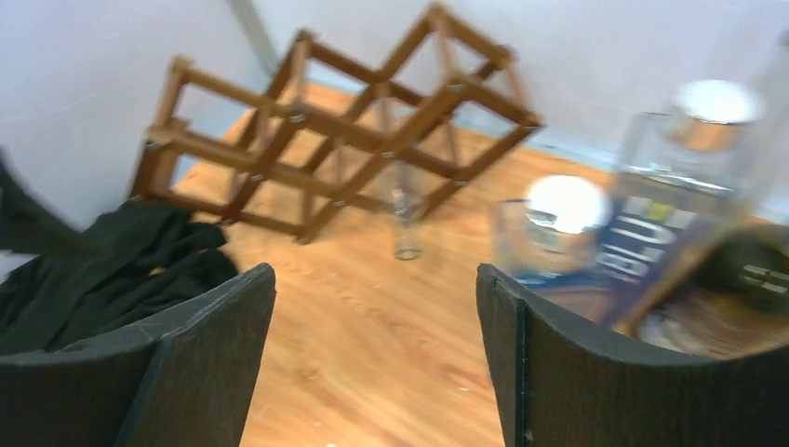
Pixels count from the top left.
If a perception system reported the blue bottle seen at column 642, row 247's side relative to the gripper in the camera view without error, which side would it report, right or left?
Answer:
Right.
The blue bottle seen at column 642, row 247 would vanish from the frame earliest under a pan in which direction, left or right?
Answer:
Left.
